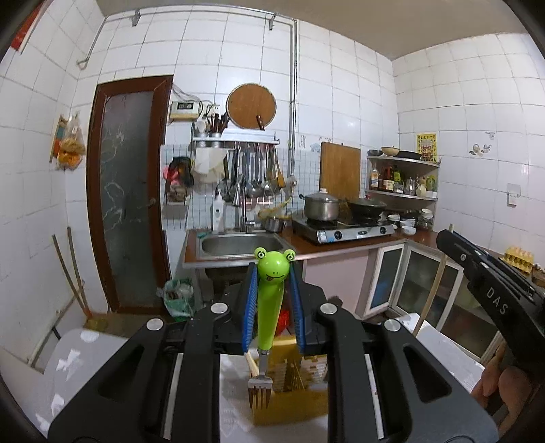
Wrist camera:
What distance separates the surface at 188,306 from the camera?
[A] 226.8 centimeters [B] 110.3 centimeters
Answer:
[B]
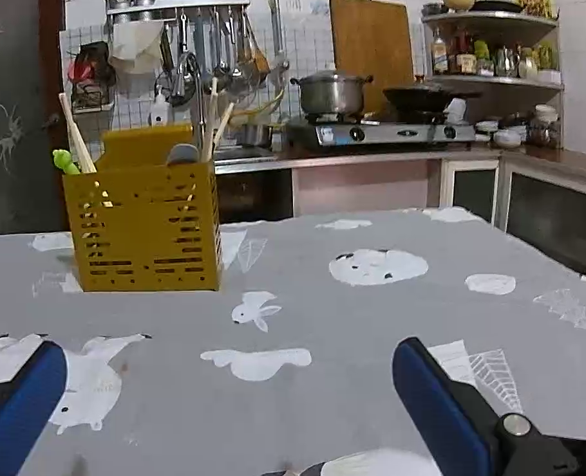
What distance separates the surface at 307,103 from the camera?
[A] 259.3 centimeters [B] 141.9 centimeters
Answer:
[B]
